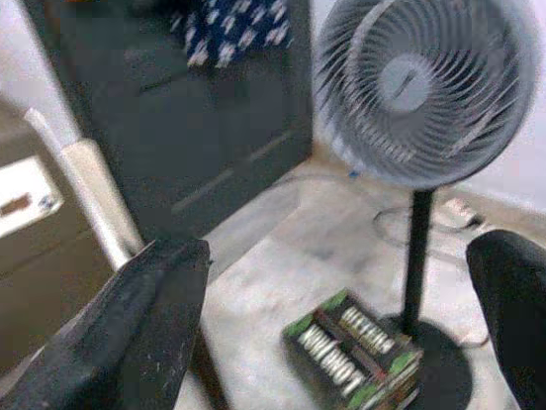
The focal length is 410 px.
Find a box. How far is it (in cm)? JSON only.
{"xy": [355, 360], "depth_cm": 75.6}
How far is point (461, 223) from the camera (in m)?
1.250
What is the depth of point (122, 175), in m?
0.947
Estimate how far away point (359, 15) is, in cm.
46.6
